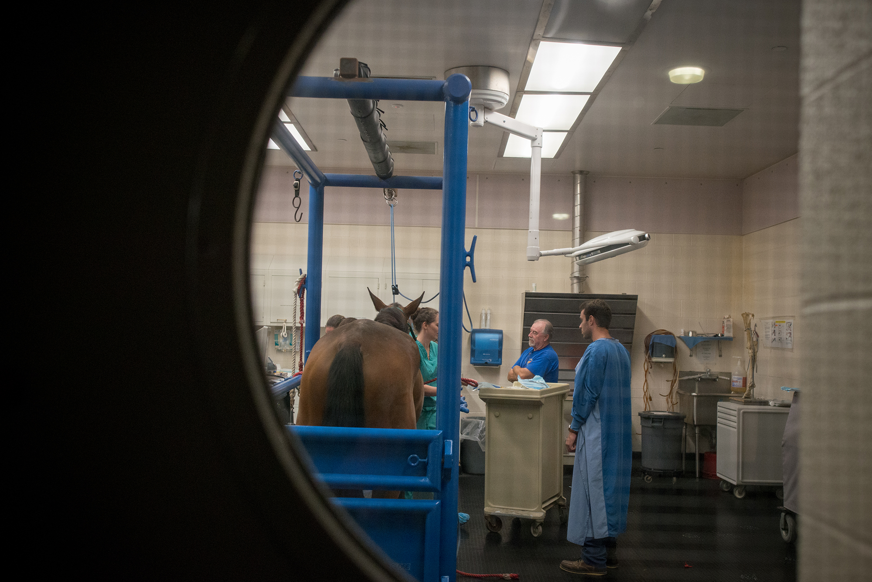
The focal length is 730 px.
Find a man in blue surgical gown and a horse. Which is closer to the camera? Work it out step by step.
Man in blue surgical gown: at (599, 445), depth: about 496.5 cm
Horse: at (364, 375), depth: about 382.3 cm
Comparison: 382.3 < 496.5
Closer: horse
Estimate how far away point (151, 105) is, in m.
1.92
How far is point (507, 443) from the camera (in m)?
5.64
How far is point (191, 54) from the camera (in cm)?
192.0
